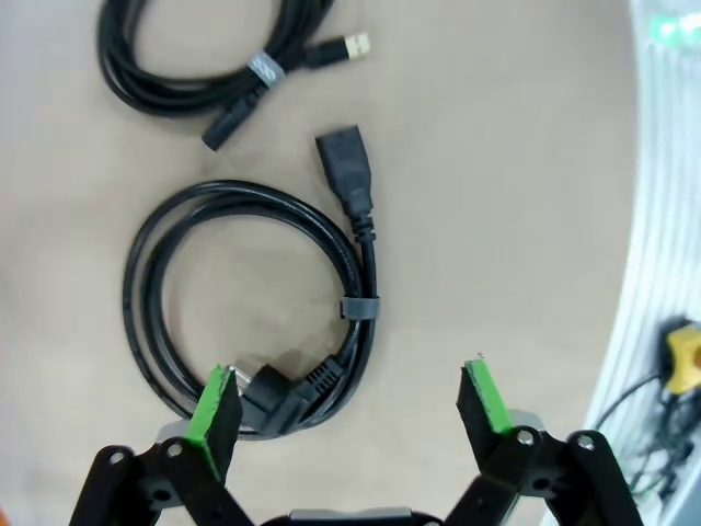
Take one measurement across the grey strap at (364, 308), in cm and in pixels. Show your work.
Real size ≈ 2.0 cm
Opposite edges: (341, 308), (378, 308)
Size in the image = 378 − 341 = 37 px
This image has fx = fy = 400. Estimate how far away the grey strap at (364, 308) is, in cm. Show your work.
Depth = focal length × real size / size in the image = 400 × 2.0 / 37 = 21.6 cm
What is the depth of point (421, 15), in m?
0.192
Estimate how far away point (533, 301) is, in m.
0.235
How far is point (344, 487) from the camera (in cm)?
26.2
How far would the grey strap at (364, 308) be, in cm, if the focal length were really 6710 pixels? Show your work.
Depth = focal length × real size / size in the image = 6710 × 2.0 / 37 = 362.7 cm
